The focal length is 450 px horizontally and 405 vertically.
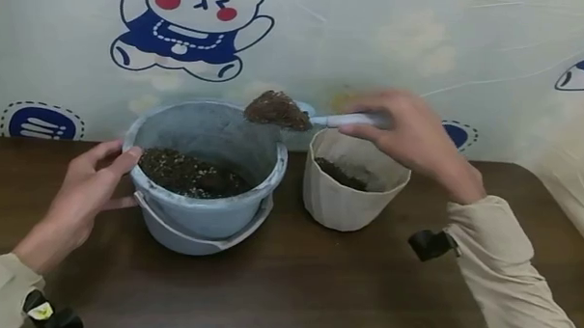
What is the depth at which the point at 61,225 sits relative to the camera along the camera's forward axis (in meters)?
0.401

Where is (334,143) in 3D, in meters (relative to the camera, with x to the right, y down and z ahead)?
(0.064, -0.036, 0.713)

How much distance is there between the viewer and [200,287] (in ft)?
1.936

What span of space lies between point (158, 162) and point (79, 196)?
6.80 inches

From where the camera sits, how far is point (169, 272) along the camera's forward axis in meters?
0.592

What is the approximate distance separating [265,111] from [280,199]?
25.7 centimetres

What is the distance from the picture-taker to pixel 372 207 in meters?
0.645

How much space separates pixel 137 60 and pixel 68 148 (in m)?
0.241

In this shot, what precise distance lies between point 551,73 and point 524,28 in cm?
12.4

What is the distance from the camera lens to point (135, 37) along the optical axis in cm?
53.6

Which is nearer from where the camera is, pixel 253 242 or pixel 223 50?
pixel 223 50

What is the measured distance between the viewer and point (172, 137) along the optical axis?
615 mm

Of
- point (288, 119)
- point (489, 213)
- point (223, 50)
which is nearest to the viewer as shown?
point (489, 213)

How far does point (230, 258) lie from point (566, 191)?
57.0 centimetres

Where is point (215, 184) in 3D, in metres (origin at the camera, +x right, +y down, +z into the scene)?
(-0.113, 0.033, 0.672)

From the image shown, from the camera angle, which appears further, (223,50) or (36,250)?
(223,50)

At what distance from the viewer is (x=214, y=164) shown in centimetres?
68.0

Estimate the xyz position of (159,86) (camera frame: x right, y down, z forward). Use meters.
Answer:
(-0.188, -0.119, 0.616)

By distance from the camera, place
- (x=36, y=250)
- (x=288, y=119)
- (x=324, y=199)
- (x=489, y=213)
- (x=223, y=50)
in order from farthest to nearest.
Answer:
(x=324, y=199) > (x=223, y=50) > (x=288, y=119) > (x=489, y=213) > (x=36, y=250)

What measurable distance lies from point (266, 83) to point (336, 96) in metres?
0.108

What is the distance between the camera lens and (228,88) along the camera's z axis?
0.637 m

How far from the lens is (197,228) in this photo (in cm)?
54.5
